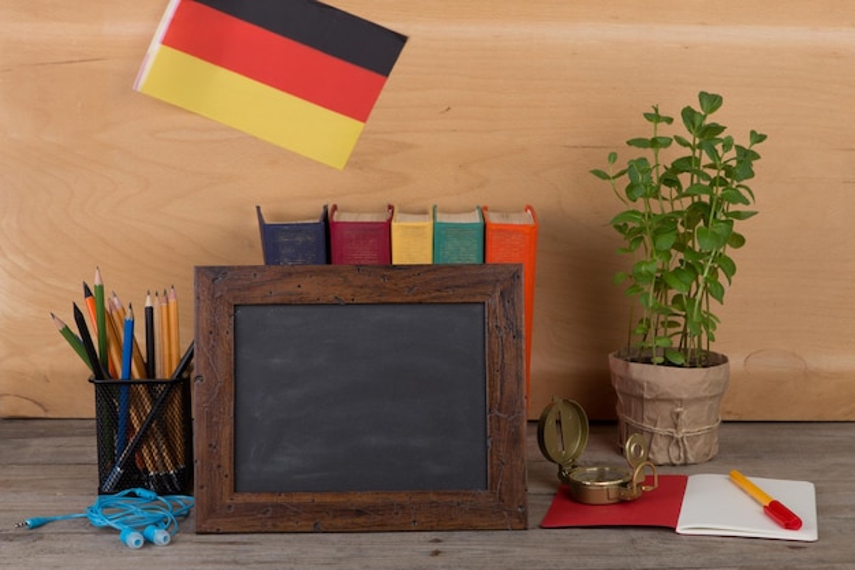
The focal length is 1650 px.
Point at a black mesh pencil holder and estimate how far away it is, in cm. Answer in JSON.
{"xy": [144, 435], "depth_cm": 142.5}
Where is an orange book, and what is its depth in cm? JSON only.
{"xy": [514, 250], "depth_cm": 156.7}
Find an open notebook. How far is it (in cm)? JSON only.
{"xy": [697, 507], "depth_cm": 138.0}
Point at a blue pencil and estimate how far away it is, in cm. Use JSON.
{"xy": [124, 376], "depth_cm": 143.6}
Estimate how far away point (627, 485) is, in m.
1.395
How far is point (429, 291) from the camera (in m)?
1.372
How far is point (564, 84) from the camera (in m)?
1.648
